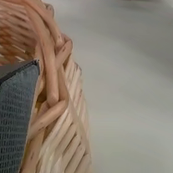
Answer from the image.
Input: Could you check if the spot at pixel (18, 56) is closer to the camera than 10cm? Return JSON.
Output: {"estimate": false}
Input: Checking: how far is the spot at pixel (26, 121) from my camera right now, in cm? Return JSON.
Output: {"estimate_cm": 9.4}
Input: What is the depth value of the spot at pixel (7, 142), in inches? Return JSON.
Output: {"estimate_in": 3.2}
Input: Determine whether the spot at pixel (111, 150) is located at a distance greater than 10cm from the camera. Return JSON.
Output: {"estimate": true}
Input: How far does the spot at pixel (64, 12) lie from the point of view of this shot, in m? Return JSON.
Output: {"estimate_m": 0.343}
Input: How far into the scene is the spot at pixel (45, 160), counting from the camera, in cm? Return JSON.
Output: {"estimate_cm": 12.2}
